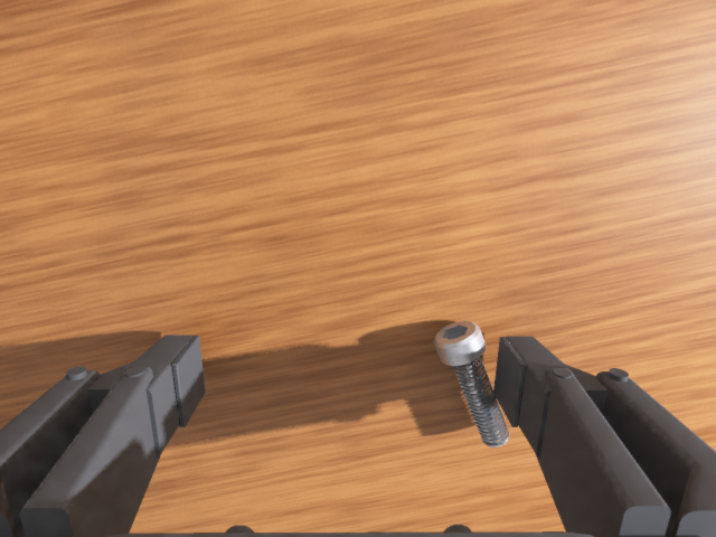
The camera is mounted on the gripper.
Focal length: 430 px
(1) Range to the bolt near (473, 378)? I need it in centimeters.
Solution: Roughly 14.2 centimeters.
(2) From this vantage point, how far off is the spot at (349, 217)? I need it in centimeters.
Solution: Roughly 13.8 centimeters.
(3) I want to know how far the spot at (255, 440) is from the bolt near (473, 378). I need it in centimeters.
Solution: Roughly 8.3 centimeters.
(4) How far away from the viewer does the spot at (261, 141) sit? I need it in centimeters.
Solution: Roughly 13.1 centimeters.
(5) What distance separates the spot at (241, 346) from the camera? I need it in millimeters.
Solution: Roughly 150 millimeters.
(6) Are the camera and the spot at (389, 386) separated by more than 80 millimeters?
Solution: Yes.
